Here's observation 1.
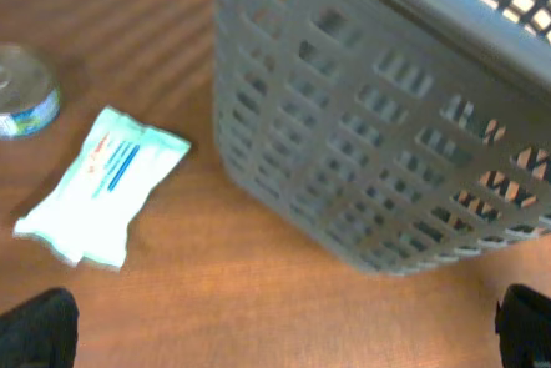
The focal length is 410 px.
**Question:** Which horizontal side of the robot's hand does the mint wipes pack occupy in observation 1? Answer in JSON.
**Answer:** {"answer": "left"}

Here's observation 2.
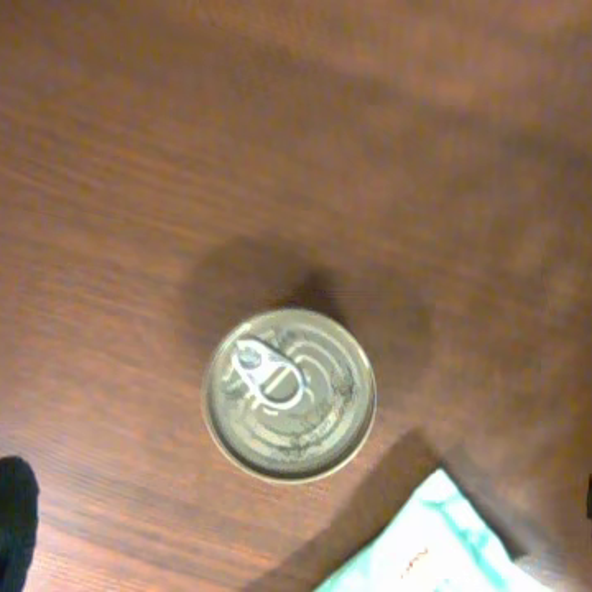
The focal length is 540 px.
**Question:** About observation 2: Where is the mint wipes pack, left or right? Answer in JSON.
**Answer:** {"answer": "right"}

